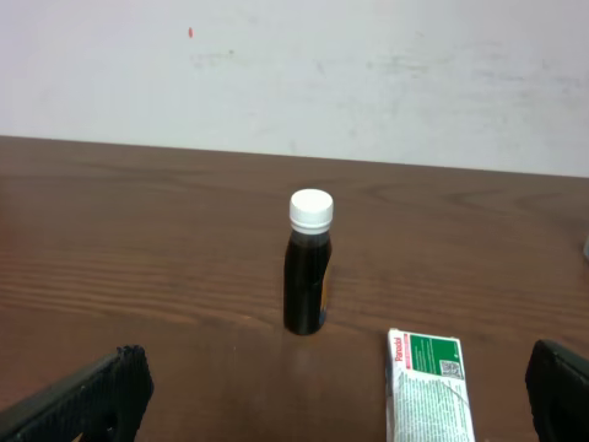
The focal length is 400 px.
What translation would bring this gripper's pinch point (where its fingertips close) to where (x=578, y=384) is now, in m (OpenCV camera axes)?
(0.047, -0.002, -0.024)

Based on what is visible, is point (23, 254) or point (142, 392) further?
point (23, 254)

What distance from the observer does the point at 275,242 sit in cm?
42.9

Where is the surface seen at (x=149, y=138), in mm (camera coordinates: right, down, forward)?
(-225, -129, 643)

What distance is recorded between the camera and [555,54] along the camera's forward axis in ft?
1.640

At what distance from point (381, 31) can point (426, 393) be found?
453mm

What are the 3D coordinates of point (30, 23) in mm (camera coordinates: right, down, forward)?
(-361, -270, 575)

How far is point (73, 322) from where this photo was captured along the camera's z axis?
0.332 m

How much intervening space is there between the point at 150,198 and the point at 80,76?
245 mm

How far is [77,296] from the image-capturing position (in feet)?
1.178

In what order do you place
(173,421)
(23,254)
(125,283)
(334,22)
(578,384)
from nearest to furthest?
1. (578,384)
2. (173,421)
3. (125,283)
4. (23,254)
5. (334,22)

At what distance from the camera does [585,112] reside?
532 mm

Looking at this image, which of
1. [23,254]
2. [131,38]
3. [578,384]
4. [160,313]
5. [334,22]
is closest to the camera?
[578,384]

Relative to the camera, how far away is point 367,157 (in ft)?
2.012

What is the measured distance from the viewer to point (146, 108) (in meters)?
0.618

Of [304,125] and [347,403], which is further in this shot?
[304,125]

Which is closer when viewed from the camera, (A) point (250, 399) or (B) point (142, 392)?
(B) point (142, 392)

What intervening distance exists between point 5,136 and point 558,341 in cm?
80.4

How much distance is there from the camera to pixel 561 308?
1.121ft

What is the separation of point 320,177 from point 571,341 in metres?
0.359

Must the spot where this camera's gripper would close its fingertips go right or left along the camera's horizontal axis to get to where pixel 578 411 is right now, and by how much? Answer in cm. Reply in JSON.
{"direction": "right", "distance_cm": 4.7}

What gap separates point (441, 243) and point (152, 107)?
1.511 feet

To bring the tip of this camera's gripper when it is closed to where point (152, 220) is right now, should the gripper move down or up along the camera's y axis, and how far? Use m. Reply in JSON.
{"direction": "up", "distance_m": 0.035}

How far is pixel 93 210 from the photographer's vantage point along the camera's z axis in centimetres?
48.1

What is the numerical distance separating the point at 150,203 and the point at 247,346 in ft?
0.861

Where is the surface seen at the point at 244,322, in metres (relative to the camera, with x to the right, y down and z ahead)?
(-0.040, 0.083, 0.331)

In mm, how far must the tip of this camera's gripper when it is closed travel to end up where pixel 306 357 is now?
216
